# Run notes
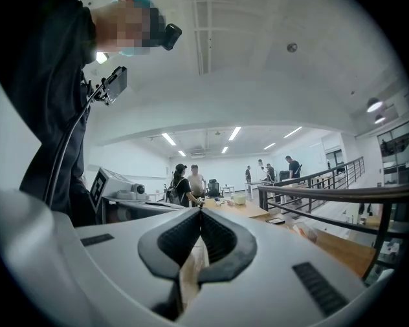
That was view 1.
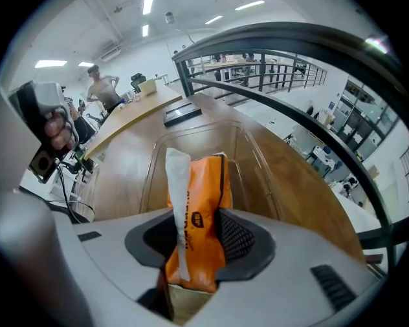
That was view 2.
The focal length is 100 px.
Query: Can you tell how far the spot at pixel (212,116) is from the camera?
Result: 0.34 meters
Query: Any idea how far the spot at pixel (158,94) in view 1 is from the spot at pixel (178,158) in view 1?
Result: 4.56 meters
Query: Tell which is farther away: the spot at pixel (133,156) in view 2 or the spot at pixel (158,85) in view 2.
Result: The spot at pixel (158,85) in view 2
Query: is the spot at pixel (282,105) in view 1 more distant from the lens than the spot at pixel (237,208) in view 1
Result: Yes
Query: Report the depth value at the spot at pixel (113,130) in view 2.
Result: 0.50 meters
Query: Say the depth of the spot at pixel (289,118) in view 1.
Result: 1.63 meters
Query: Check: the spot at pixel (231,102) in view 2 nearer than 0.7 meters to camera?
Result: No
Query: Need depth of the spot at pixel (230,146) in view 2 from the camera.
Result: 0.25 meters
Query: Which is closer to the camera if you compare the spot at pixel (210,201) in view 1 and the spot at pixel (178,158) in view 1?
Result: The spot at pixel (210,201) in view 1
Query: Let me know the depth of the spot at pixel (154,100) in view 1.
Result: 1.73 meters
